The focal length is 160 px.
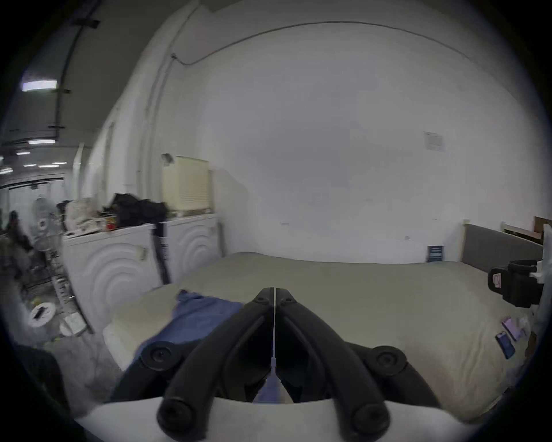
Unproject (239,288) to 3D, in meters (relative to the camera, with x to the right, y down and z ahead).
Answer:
(-0.189, 0.342, 0.775)

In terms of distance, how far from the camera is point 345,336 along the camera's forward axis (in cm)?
42.6

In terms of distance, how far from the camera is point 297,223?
4.176 feet

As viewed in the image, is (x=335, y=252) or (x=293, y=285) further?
(x=335, y=252)

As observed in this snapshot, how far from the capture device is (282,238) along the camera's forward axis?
133.0cm

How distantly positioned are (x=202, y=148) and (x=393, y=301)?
6.456 ft

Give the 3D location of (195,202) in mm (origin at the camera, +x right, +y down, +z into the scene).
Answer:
(-678, -162, 1261)

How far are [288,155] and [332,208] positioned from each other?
1.776 ft

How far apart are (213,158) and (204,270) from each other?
1081mm

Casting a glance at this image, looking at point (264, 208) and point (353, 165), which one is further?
point (264, 208)

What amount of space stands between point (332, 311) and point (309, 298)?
0.462 feet

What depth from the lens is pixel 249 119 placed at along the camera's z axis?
1286 mm

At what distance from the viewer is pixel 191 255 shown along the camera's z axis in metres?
1.064

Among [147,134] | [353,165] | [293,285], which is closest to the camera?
[293,285]

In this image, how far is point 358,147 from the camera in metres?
1.040

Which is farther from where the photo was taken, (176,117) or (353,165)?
(176,117)

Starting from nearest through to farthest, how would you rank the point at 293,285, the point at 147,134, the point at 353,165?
the point at 293,285
the point at 353,165
the point at 147,134

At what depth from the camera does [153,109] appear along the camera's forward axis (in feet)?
4.297

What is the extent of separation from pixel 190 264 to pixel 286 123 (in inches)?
51.94

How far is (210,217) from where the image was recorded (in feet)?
4.156

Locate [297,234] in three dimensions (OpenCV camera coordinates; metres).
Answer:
(0.166, 0.105, 1.283)

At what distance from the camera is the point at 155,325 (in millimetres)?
417

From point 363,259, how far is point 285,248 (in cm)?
63.3
